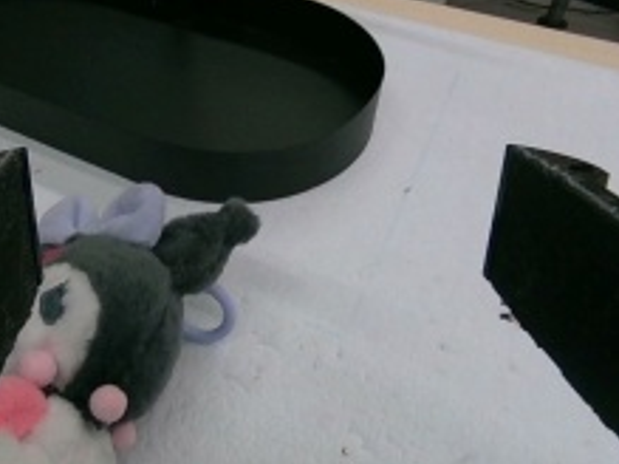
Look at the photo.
(1) I need to know which is nearer the camera, pixel [15, 425] or pixel [357, 326].
Solution: Between pixel [15, 425] and pixel [357, 326], the one closer to the camera is pixel [15, 425].
(2) Please identify which of pixel [46, 462] and pixel [402, 335] is nearest the camera.
Solution: Depth-wise, of pixel [46, 462] and pixel [402, 335], the nearer is pixel [46, 462].
(3) Camera-to-pixel [416, 380] range? Answer in cm. No need to be exact.
Solution: Measured from the camera, pixel [416, 380] is 22 centimetres away.
(4) What's the 3D distance pixel [411, 445] to pixel [289, 134]? Answer in cm. No need to be exact.
Solution: In the real scene, pixel [411, 445] and pixel [289, 134] are separated by 17 centimetres, point to point.
(5) How far does the camera sit from pixel [411, 445]? Answer in cm. No need to be exact.
Solution: Looking through the camera, pixel [411, 445] is about 21 centimetres away.
(6) If I'm looking through this camera, how far away is pixel [289, 134]? Answer in cm. No need to be exact.
Solution: Along the camera's viewing axis, pixel [289, 134] is 31 centimetres out.
